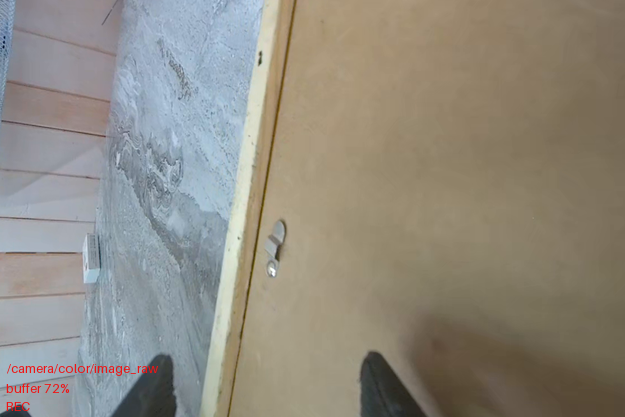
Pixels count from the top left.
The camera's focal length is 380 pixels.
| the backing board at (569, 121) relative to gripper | 0.064m right, 0.059m up, 0.011m forward |
